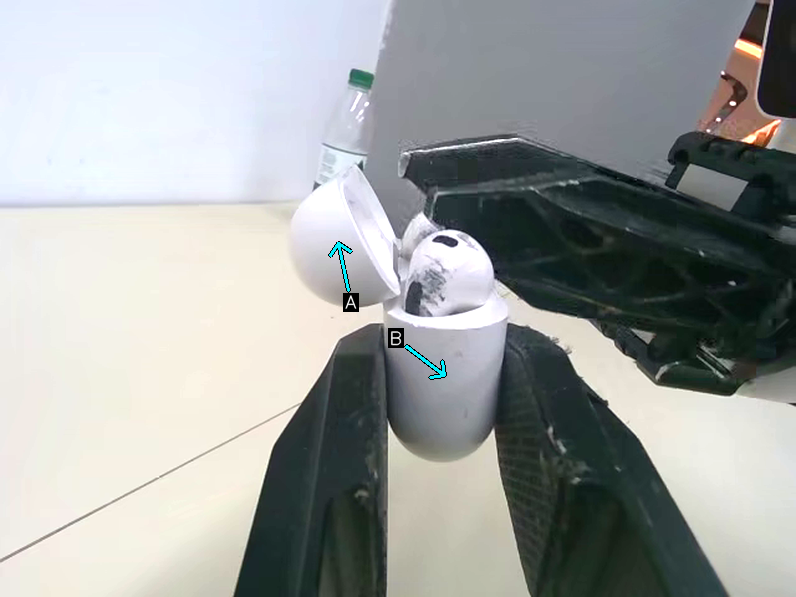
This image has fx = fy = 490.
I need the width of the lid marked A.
Approx. 1.8 centimetres.
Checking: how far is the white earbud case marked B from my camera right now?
Approx. 7.4 centimetres.
